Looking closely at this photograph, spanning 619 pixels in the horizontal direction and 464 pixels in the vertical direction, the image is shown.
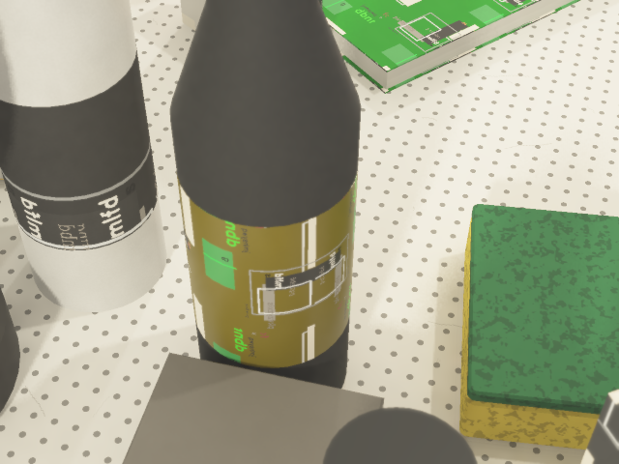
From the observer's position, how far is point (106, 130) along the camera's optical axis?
0.372 m

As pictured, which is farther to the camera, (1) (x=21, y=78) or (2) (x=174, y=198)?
(2) (x=174, y=198)

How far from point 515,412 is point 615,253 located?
8.7 centimetres

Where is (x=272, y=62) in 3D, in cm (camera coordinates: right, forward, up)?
(-1.0, 28.3, 4.7)

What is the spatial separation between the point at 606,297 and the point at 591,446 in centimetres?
18.9

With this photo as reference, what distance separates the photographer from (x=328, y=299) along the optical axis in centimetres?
35.4

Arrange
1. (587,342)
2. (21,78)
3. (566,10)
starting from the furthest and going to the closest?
1. (566,10)
2. (587,342)
3. (21,78)

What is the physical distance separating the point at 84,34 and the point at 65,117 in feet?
0.109

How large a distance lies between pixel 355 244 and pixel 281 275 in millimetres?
137

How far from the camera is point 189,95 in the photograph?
0.300m

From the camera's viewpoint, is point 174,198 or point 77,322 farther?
point 174,198

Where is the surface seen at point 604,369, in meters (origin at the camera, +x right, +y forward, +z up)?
(0.111, 0.380, -0.052)

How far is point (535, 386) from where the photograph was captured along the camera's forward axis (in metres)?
0.375

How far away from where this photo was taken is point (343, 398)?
356 mm

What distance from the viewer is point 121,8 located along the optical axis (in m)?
0.352

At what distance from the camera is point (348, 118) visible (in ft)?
1.008

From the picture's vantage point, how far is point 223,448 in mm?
342

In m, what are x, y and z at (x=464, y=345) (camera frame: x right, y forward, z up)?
(0.063, 0.410, -0.046)

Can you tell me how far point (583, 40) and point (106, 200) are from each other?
30.9 centimetres

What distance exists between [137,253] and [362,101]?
167 mm

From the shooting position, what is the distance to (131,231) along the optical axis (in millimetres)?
414

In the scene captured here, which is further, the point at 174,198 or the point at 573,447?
the point at 174,198

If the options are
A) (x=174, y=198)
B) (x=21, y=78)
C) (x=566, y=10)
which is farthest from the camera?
(x=566, y=10)
